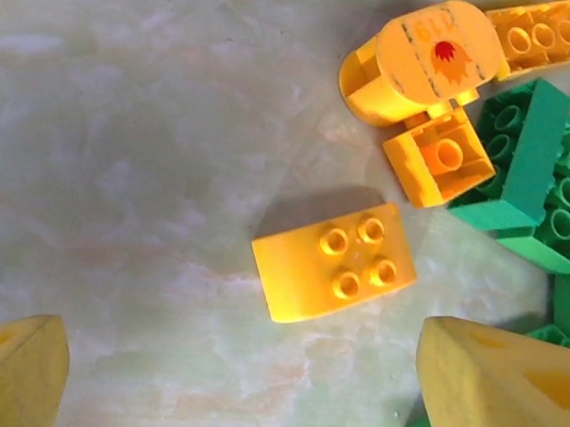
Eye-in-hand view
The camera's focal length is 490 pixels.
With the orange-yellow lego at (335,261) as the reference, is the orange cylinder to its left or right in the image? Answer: right
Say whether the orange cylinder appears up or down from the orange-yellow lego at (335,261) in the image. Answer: up
